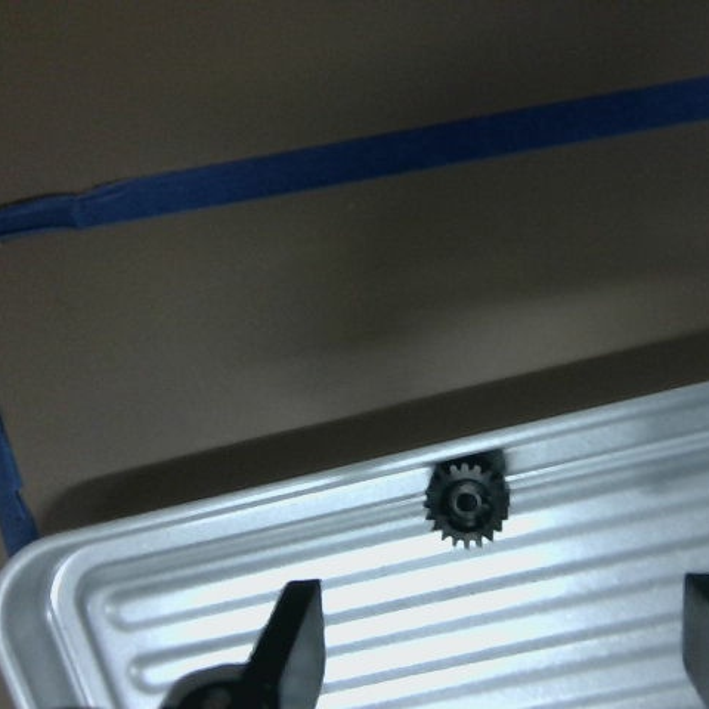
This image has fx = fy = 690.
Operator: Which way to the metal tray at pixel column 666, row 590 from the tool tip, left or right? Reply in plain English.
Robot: Easy: right.
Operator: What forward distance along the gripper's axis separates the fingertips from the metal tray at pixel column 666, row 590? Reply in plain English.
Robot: That'd be 0.025 metres.
